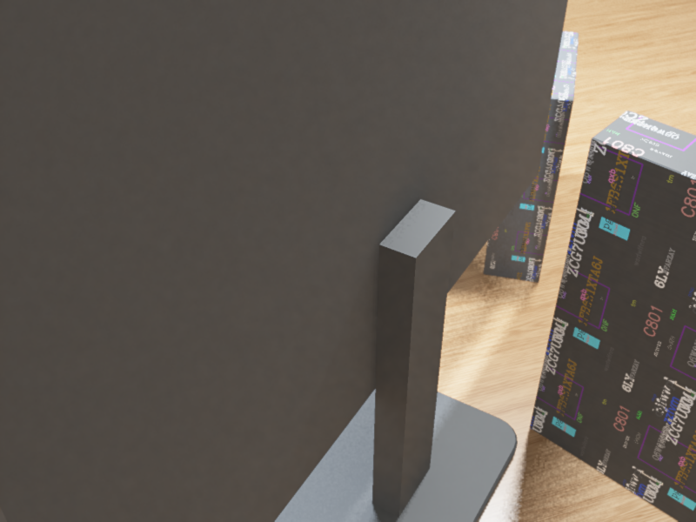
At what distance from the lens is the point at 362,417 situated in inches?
29.39

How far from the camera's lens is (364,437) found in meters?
0.729

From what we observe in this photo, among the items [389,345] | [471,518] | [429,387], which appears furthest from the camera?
[471,518]

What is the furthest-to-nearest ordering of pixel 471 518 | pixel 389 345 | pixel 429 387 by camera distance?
pixel 471 518 > pixel 429 387 > pixel 389 345

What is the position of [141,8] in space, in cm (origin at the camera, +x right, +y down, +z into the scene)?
(-6.6, -8.1, 26.6)

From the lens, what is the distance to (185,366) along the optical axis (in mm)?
361

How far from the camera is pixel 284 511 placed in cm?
67.1

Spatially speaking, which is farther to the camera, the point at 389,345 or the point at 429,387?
the point at 429,387

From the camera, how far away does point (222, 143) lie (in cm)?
32.9

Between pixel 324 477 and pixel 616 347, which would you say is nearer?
pixel 616 347

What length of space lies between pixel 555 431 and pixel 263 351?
0.393 metres

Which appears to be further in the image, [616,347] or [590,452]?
[590,452]

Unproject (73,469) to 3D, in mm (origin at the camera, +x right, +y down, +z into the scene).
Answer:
(-104, 79, 316)

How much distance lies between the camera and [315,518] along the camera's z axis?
667mm

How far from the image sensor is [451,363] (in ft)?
2.660

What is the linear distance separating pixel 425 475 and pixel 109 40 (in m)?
0.524

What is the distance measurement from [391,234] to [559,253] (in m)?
0.478

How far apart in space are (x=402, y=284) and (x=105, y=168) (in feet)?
0.877

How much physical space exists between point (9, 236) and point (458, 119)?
0.366 meters

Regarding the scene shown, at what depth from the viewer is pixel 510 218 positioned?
85.8 cm

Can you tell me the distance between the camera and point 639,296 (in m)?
0.591

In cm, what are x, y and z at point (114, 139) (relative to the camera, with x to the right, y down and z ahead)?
(-7.7, -4.0, 27.5)

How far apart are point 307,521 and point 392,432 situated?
0.394ft
